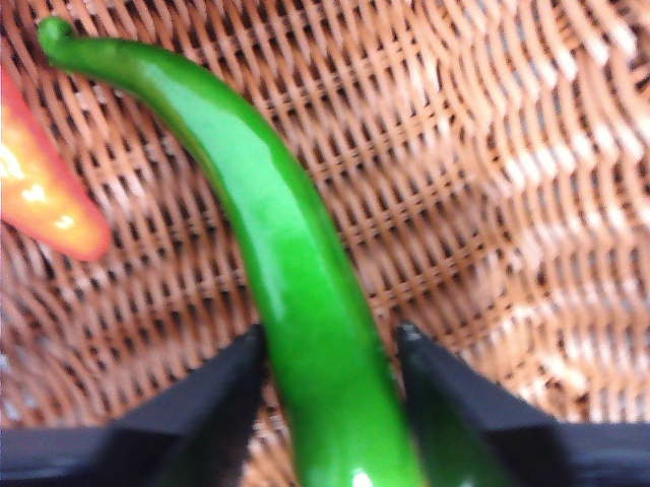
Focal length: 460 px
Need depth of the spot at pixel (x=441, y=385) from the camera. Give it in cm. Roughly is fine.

Roughly 9 centimetres from the viewpoint.

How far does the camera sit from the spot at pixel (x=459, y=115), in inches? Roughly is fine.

It's 6 inches away.

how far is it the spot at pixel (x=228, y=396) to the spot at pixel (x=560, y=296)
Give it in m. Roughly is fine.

They're about 0.11 metres apart.

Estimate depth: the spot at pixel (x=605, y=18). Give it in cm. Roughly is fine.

11 centimetres, roughly.

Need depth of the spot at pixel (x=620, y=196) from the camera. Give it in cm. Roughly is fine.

The depth is 12 centimetres.

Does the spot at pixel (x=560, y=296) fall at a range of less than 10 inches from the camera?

Yes.

